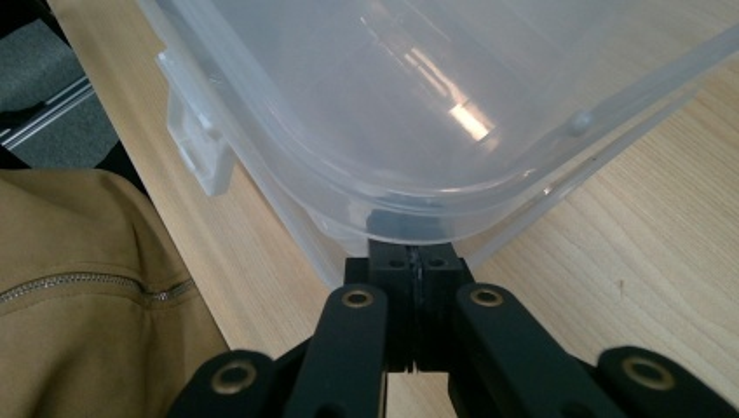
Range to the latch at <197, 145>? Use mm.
Close to 237 millimeters.
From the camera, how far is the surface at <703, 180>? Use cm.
23.2 centimeters.
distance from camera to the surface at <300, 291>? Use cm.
Approximately 25.3 centimeters.
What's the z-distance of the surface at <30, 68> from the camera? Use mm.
Close to 1200 millimeters.
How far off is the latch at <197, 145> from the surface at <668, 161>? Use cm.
The distance is about 29.8 centimeters.
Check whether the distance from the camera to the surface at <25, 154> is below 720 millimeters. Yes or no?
No
